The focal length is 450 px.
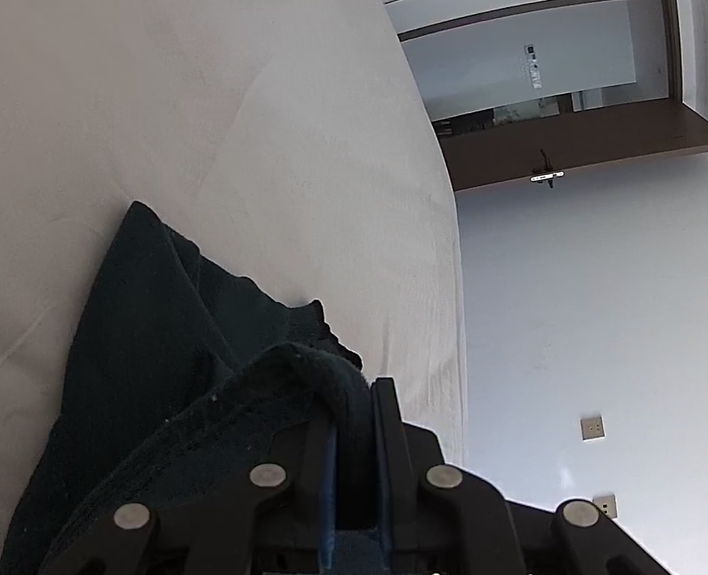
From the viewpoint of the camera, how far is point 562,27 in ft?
9.76

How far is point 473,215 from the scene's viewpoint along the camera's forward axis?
2431mm

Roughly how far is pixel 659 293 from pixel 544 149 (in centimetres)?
107.8

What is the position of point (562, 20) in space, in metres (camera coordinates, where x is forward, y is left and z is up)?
(2.907, -1.750, 2.203)

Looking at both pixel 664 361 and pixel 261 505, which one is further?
pixel 664 361

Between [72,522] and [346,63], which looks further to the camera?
[346,63]

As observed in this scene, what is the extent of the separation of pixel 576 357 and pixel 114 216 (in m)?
1.86

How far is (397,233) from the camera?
73.3 centimetres

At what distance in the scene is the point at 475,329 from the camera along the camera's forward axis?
1.98m

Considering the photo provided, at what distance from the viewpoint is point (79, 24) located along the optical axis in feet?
0.64

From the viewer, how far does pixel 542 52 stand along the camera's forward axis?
320.5 centimetres

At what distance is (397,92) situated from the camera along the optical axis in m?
1.00

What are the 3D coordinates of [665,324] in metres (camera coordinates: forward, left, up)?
(1.614, -1.378, -0.179)

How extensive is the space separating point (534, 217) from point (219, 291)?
229.4cm

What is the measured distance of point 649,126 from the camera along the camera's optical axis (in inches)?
84.72

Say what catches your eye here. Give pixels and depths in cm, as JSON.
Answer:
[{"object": "white bed sheet", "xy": [25, 96], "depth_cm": 16.3}, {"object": "small dark green knitted garment", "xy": [163, 351], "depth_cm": 21.6}, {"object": "open doorway", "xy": [550, 81], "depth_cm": 343.2}]

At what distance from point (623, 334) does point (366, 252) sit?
1620 millimetres

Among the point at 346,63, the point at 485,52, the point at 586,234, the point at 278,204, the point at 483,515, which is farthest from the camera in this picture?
the point at 485,52
